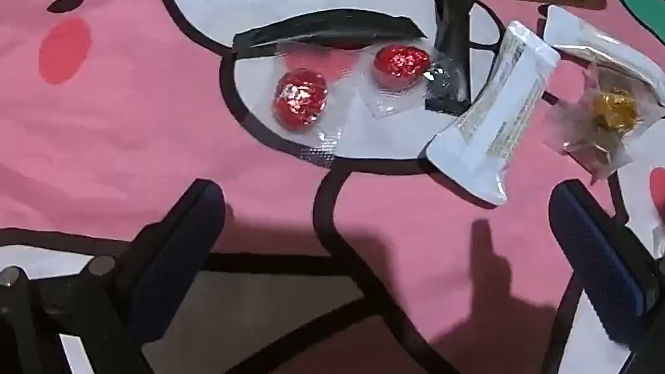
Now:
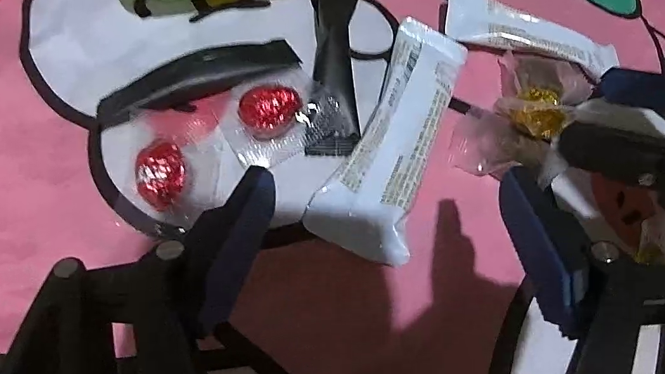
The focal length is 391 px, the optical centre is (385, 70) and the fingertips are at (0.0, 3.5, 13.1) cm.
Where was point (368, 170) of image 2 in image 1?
[478, 127]
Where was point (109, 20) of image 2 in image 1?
out of view
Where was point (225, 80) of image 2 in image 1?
[359, 38]
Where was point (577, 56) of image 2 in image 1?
[648, 78]
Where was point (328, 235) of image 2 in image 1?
[444, 169]
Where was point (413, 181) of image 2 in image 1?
[514, 141]
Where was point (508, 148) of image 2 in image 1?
[587, 135]
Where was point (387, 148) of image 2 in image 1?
[494, 114]
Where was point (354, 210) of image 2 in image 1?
[464, 156]
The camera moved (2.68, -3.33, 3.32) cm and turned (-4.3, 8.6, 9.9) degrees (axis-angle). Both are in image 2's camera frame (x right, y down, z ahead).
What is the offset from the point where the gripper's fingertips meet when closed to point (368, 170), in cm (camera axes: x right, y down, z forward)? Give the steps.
Same point in image 1: (478, 127)
Lens distortion: small
Corrected for the turn = (478, 127) rotated by (4.3, -8.6, -9.9) degrees = (423, 85)
Disparity in y = 85 − 170 = -85 px
Pixels from centre = 85 − 70 = 15 px
Depth = (focal length × move down − pixels from centre × move ahead) / disparity = (391 × (-3.33) − 15 × 3.32) / (-85) = (-1302.03 − 49.8) / (-85) = -1351.83 / (-85) = 15.9 cm
Right of the camera = (x − centre x) × depth / focal length = (368 − 385) × 15.9 / 391 = -0.7 cm
Down from the camera = (y − centre y) × depth / focal length = (170 − 70) × 15.9 / 391 = 4.1 cm
From the fingertips = (right, down, depth) − fingertips = (-0.7, 4.1, 15.9) − (0.0, 3.5, 13.1) = (-0.7, 0.6, 2.8) cm
Between the fingers? no
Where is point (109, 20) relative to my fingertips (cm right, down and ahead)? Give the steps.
Same point in image 1: out of view, so can't triangulate
Estimated depth ≈ 19.3 cm
Right of the camera ≈ -16.8 cm
Down from the camera ≈ -3.0 cm
From the fingertips = (right, down, depth) − fingertips = (-16.8, -3.0, 19.3) − (0.0, 3.5, 13.1) = (-16.8, -6.5, 6.2) cm
Between the fingers? no
